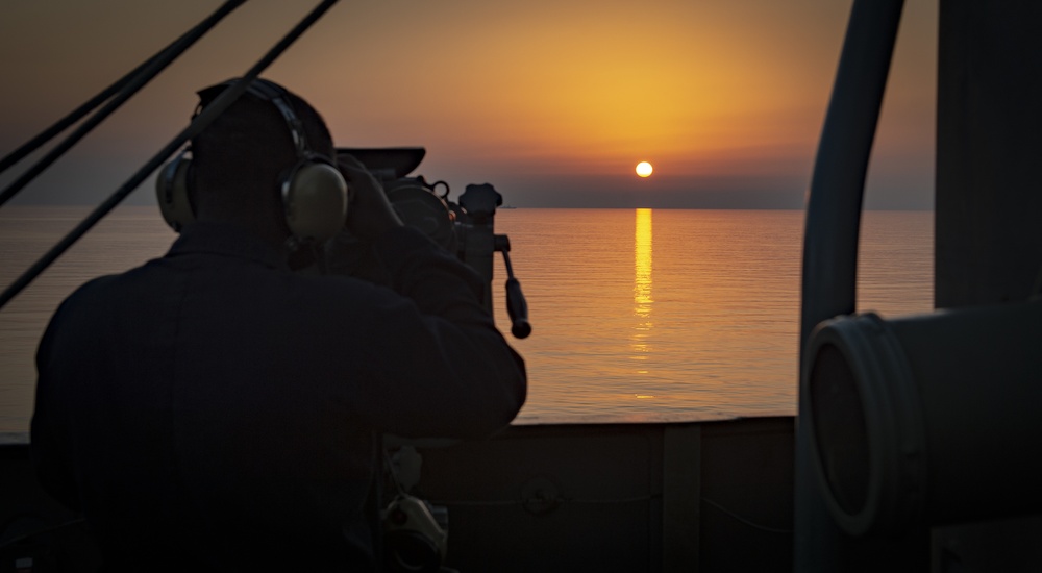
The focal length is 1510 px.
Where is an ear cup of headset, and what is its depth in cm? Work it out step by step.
Position in the image: (315, 200)
Opposite edges: (312, 160), (317, 241)
Span in pixels = √((317 - 312)² + (241 - 160)²) = 81 px
Actual span ≈ 9.1 cm
Distance from the camera = focal length · actual span / span in pixels = 1510 · 9.1 / 81 = 169.6 cm
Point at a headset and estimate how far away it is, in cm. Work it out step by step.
Position in the image: (295, 184)
Opposite edges: (159, 172), (345, 187)
Span in pixels = √((345 - 159)² + (187 - 172)²) = 187 px
Actual span ≈ 21.3 cm
Distance from the camera = focal length · actual span / span in pixels = 1510 · 21.3 / 187 = 172.0 cm
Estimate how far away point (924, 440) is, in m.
1.157
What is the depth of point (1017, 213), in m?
1.346
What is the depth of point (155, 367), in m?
1.638
